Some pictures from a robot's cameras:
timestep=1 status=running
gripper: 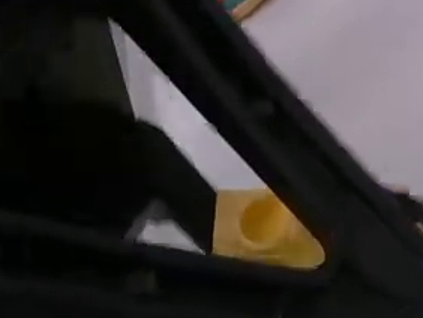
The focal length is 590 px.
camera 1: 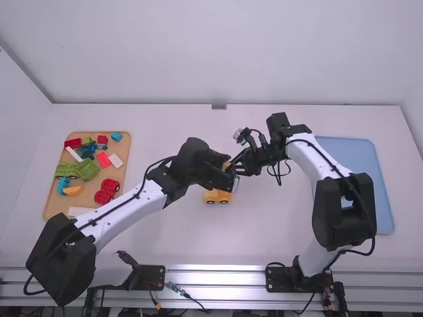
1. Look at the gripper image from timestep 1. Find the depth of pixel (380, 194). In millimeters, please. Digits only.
66
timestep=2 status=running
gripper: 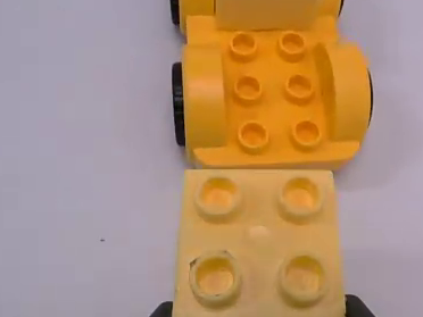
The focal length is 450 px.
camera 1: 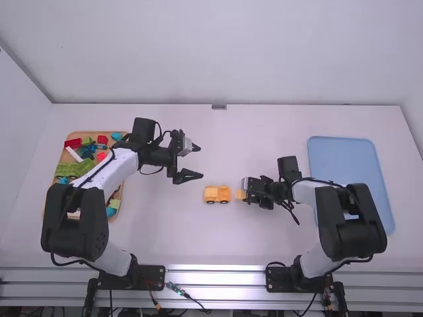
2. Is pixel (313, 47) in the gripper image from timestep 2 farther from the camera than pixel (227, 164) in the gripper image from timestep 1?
No
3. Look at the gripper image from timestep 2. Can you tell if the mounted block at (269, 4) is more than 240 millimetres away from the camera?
No
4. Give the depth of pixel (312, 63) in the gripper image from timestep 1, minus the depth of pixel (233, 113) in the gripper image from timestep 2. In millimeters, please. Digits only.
277
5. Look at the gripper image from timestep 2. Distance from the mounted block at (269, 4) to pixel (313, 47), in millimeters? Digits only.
21
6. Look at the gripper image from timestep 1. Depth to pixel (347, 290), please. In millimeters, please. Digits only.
62
